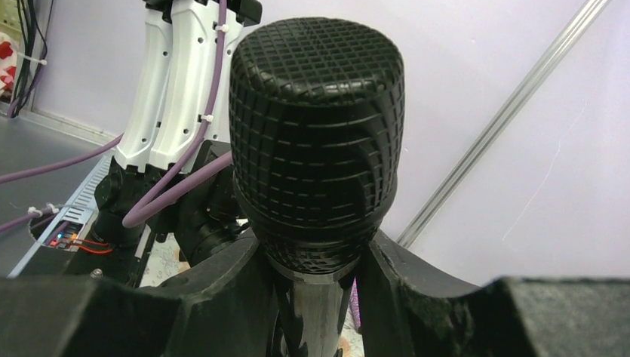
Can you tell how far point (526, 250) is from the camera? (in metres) ~0.723 metres
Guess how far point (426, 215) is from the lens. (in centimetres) ~100.0 centimetres
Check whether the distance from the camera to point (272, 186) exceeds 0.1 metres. no
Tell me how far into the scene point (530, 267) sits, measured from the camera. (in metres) ~0.705 metres
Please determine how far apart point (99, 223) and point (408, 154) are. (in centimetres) ~72.5 centimetres
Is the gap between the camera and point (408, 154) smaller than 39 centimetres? no
